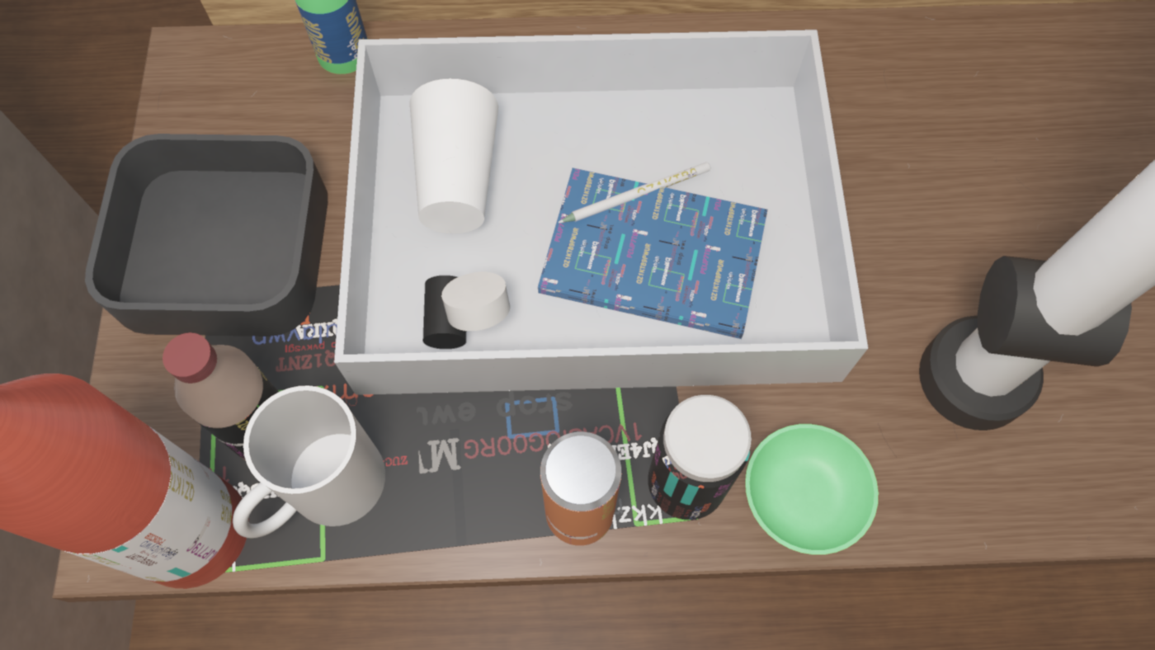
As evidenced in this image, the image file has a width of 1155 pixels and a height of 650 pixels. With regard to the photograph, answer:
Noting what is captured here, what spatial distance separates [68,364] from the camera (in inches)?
46.58

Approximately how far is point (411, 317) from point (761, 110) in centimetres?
37.7

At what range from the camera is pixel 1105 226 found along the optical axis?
1.774 ft

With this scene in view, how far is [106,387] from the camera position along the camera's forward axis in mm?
781

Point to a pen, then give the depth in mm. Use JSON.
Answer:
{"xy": [637, 192], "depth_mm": 830}

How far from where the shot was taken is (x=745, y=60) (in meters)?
0.858

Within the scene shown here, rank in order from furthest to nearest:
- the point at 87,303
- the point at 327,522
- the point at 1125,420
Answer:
1. the point at 87,303
2. the point at 1125,420
3. the point at 327,522

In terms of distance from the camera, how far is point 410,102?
82.5 centimetres

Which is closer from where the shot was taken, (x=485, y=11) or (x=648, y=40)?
(x=648, y=40)

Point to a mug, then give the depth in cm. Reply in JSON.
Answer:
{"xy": [305, 456], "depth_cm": 75.3}

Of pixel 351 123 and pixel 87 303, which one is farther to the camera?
pixel 87 303

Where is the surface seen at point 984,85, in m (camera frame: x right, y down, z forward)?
(0.387, -0.228, 0.902)

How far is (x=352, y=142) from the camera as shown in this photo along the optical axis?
78.5 centimetres

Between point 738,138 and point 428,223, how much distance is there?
11.65 inches

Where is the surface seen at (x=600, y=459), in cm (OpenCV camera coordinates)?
(1.5, 8.8, 62.0)

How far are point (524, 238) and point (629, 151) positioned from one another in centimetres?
13.1

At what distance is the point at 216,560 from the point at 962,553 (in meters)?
0.562

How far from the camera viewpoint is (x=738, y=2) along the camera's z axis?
1124 millimetres

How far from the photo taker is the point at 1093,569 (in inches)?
53.88
